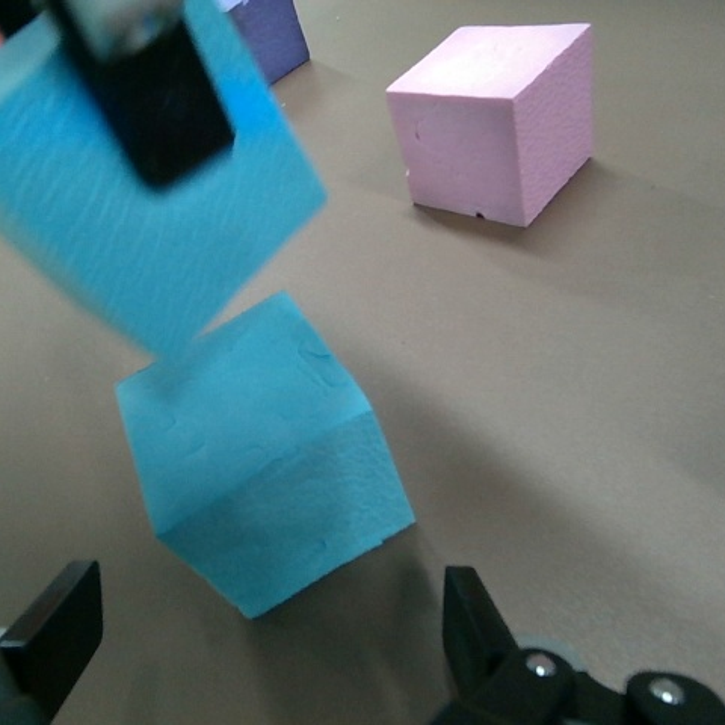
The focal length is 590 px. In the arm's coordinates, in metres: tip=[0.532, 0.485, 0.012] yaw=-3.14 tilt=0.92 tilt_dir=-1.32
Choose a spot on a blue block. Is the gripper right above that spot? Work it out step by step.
Blue block: at (271, 482)
Going straight down, the gripper lands at: (307, 609)
Offset right in the image: about 0.010 m, ignoring height (the point only appears left of the landing spot because of the viewpoint)
Offset up in the image: about 0.011 m
Image right, in the arm's axes = (cos(yaw), sin(yaw)) = (cos(-3.14), sin(-3.14)) = (-1.000, -0.002)
Image up, in the arm's axes = (-sin(yaw), cos(yaw)) = (0.002, -1.000)
Move = offset right * image right + offset up * image up = 0.010 * (-1.000, -0.002) + 0.011 * (0.002, -1.000) = (-0.010, -0.011) m
New position = tip + move = (0.532, 0.485) + (-0.010, -0.011) = (0.522, 0.474) m
Distance to move = sqrt((-0.010)^2 + (-0.011)^2) = 0.015 m
Lined up (within 0.02 m)? 0.015 < 0.02, so yes
